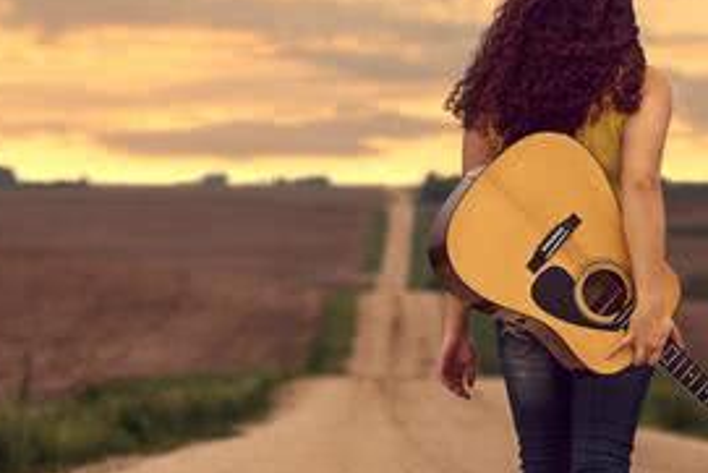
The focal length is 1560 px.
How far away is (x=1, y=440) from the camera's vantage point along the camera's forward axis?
1942cm

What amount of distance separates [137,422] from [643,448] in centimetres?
844

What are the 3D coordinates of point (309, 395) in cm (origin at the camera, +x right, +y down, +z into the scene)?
(-111, 397, 3889)

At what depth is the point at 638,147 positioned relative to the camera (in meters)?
5.75

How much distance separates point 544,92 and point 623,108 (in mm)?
291

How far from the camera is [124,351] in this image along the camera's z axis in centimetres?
5118

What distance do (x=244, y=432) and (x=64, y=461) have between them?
7141 mm

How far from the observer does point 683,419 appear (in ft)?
108

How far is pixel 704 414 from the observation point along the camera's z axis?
109 ft

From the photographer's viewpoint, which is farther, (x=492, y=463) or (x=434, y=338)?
(x=434, y=338)

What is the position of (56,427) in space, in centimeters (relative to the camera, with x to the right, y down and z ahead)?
(-429, 275, 2235)

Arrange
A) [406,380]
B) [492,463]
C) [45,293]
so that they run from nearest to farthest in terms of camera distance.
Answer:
[492,463] < [406,380] < [45,293]

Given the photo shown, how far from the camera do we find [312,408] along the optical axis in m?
34.4

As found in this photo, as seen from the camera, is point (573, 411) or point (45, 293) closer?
point (573, 411)

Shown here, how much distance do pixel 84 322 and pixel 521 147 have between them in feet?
183

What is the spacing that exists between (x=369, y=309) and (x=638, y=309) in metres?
65.2

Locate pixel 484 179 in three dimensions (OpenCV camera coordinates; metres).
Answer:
(0.48, -0.21, 5.78)

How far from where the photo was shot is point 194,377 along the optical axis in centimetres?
4264

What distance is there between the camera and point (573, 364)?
5.67 meters

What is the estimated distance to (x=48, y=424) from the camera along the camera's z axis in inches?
887

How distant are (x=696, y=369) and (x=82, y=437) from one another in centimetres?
1763

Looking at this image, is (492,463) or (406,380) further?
(406,380)

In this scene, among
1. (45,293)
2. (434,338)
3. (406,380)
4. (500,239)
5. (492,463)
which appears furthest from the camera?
(45,293)
